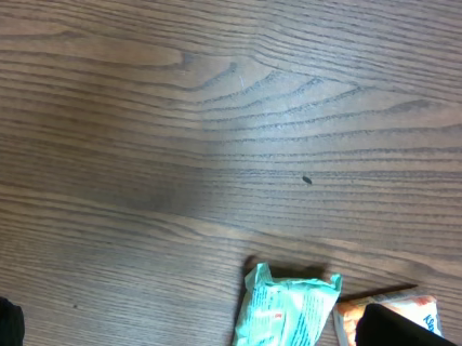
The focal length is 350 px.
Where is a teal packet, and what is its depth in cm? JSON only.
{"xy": [287, 303], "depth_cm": 26.8}
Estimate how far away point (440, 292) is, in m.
0.29
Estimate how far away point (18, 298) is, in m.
0.30
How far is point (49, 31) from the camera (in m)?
0.25
